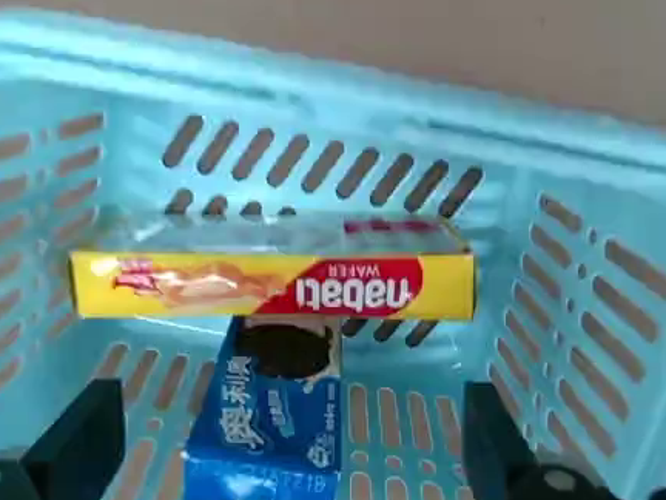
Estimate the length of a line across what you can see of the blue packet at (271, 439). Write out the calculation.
True size ≈ 6.1 cm
Endpoints: (188, 439), (341, 439)
Size in pixels = 341 - 188 = 153 px
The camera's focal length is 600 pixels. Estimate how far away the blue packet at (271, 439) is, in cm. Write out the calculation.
Depth = focal length × true size / size in pixels = 600 × 6.1 / 153 = 23.9 cm
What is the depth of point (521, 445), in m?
0.110
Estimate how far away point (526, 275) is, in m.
0.355
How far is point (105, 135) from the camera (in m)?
0.347
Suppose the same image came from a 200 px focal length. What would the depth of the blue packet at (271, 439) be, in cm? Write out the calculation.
Depth = focal length × true size / size in pixels = 200 × 6.1 / 153 = 8.0 cm
